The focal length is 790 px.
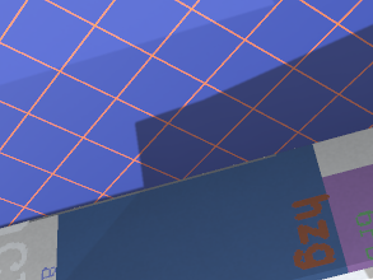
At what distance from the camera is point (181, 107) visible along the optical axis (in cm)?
14.0

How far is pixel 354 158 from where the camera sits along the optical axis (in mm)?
142

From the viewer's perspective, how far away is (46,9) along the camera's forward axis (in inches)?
4.86

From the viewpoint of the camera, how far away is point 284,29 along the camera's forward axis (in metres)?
0.130

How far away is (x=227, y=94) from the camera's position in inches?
5.46

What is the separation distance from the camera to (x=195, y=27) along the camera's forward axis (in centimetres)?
12.8

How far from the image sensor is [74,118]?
0.140 m

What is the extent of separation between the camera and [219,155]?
149 millimetres

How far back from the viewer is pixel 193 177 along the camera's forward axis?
15.1 centimetres
